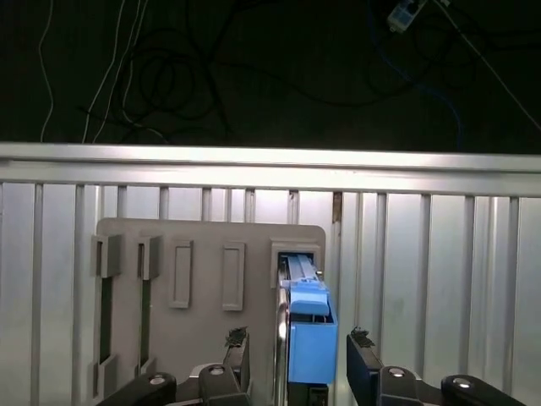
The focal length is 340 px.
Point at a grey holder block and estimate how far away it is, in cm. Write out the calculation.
Location: (233, 249)
Endpoints: (233, 242), (233, 309)
Size in the image = 309 − 242 = 67 px
Physical size ≈ 5.8 cm
Distance = focal length × physical size / size in the image = 340 × 5.8 / 67 = 29.4 cm
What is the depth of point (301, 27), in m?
1.12
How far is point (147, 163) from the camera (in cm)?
30.8
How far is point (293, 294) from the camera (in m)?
0.15
